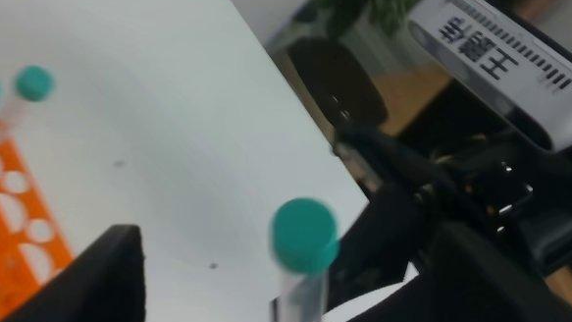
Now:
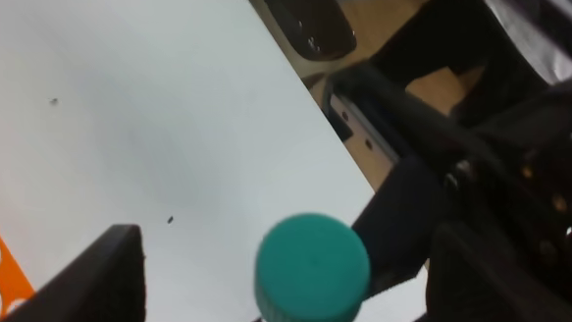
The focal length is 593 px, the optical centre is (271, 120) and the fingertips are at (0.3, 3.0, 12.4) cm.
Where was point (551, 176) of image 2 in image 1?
[488, 191]
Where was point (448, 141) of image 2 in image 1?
[417, 168]
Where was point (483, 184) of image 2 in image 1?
[444, 201]
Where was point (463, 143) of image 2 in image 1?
[428, 172]
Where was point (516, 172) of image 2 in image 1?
[462, 189]
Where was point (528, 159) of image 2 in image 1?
[469, 179]
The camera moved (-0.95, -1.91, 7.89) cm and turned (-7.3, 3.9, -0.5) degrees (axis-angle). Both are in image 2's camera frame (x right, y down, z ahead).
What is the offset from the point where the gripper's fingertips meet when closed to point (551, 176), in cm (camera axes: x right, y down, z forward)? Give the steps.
In image 1: (488, 191)
Lens distortion: small
With the camera's turn undone = (488, 191) rotated by (7.3, -3.9, 0.5) degrees = (442, 116)
Disparity in x = 442 − 551 = -109 px
Pixels from centre = 442 − 271 = 171 px
Depth = (focal length × move right − pixels from centre × move ahead) ÷ disparity = (593 × (-0.95) − 171 × 7.89) ÷ (-109) = (-563.35 − 1349.19) ÷ (-109) = -1912.54 ÷ (-109) = 17.5 cm
Right of the camera = (x − centre x) × depth ÷ focal length = (551 − 271) × 17.5 ÷ 593 = 8.3 cm
Down from the camera = (y − centre y) × depth ÷ focal length = (176 − 120) × 17.5 ÷ 593 = 1.7 cm
From the fingertips = (right, down, depth) − fingertips = (8.3, 1.7, 17.5) − (0.3, 3.0, 12.4) = (8.0, -1.3, 5.1) cm
Between the fingers? no
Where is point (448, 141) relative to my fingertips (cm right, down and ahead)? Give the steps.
In image 1: (417, 168)
Lens distortion: small
With the camera's turn undone = (417, 168) rotated by (7.3, -3.9, 0.5) degrees = (374, 93)
Disparity in x = 374 − 448 = -74 px
Pixels from centre = 374 − 271 = 103 px
Depth = (focal length × move right − pixels from centre × move ahead) ÷ disparity = (593 × (-0.95) − 103 × 7.89) ÷ (-74) = (-563.35 − 812.67) ÷ (-74) = -1376.02 ÷ (-74) = 18.6 cm
Right of the camera = (x − centre x) × depth ÷ focal length = (448 − 271) × 18.6 ÷ 593 = 5.6 cm
Down from the camera = (y − centre y) × depth ÷ focal length = (141 − 120) × 18.6 ÷ 593 = 0.7 cm
From the fingertips = (right, down, depth) − fingertips = (5.6, 0.7, 18.6) − (0.3, 3.0, 12.4) = (5.3, -2.3, 6.2) cm
Between the fingers? no
